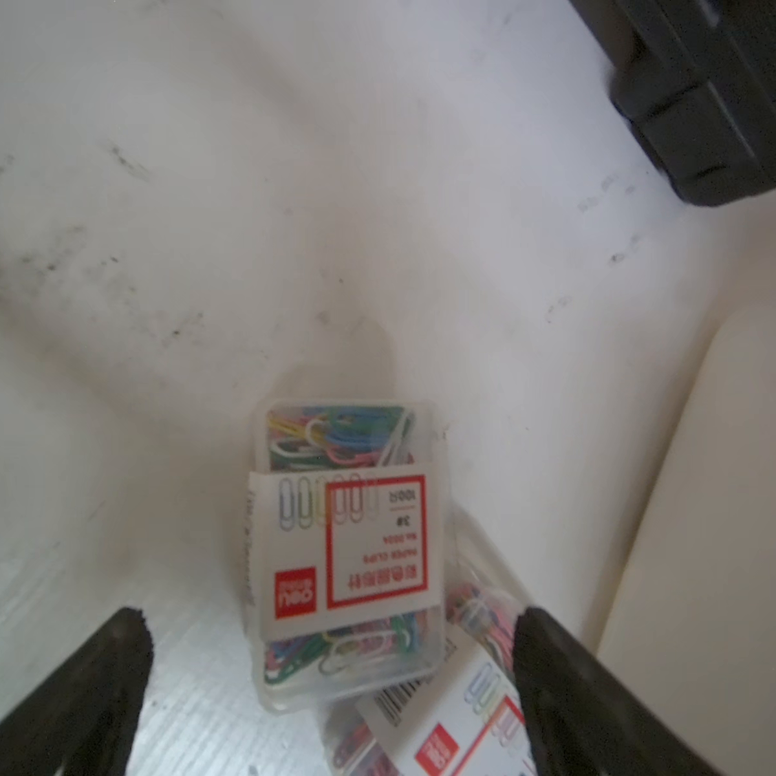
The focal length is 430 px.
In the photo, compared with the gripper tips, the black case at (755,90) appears higher.
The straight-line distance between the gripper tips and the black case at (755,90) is 21 cm.
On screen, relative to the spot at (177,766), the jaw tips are higher.
